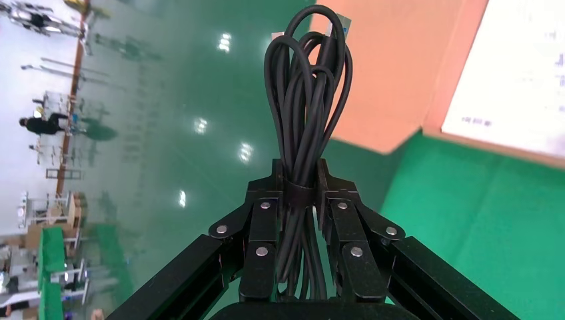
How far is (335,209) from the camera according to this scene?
0.390ft

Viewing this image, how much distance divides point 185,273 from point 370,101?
0.372 metres

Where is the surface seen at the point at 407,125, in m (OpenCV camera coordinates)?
(0.159, -0.049, 0.371)

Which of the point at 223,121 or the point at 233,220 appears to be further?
the point at 223,121

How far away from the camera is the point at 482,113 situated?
333 millimetres

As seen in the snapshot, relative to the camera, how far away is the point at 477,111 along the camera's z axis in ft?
1.104

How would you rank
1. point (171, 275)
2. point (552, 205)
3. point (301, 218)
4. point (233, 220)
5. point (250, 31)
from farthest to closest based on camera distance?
point (250, 31)
point (552, 205)
point (301, 218)
point (233, 220)
point (171, 275)

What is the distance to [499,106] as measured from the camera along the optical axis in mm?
322

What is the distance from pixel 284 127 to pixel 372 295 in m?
0.091

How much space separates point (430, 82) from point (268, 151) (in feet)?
1.114

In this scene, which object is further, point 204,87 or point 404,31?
point 204,87

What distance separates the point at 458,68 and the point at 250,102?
418mm

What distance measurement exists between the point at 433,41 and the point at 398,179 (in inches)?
7.13

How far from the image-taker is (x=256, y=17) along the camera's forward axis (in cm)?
65.0

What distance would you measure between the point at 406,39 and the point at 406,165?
6.49 inches

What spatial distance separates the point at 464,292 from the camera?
8.2cm

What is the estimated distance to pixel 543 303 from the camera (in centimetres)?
29.5

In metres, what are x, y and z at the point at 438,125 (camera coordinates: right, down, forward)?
(0.195, -0.049, 0.364)

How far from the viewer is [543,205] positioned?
29.6 cm

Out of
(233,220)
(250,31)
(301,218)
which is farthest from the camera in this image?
(250,31)

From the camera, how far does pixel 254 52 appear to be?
2.131 feet

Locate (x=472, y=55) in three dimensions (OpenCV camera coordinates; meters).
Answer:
(0.225, -0.128, 0.342)

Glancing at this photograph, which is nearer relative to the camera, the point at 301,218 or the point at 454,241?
the point at 301,218
